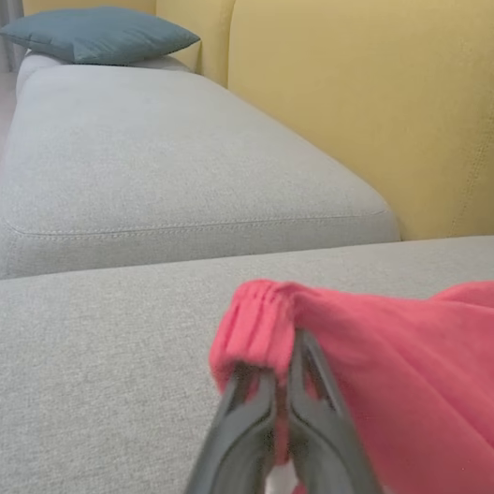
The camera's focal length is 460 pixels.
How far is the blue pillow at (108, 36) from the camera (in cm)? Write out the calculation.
Real size ≈ 63.3 cm
Edges: (2, 36), (196, 36)
Apparent size = 196 − 2 = 194 px
Distance from the camera = focal length × real size ÷ apparent size = 460 × 63.3 ÷ 194 = 150.1 cm
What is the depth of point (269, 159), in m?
0.71
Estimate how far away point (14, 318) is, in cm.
30.7
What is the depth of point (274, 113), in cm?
115.1
